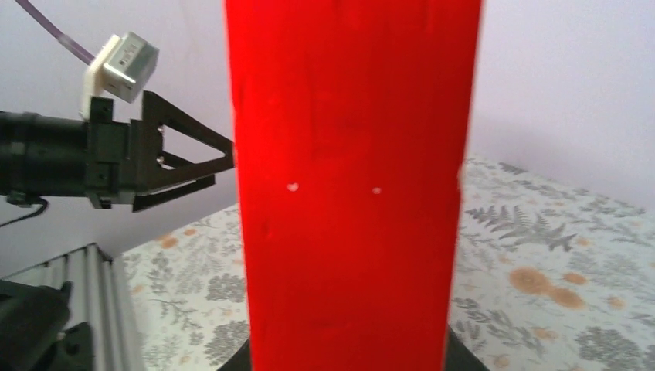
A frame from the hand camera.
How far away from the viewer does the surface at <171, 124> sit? Approximately 0.228 m.
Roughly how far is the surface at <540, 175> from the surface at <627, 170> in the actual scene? Just about 0.132 m.
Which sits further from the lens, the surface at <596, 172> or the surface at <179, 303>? That would be the surface at <596, 172>.
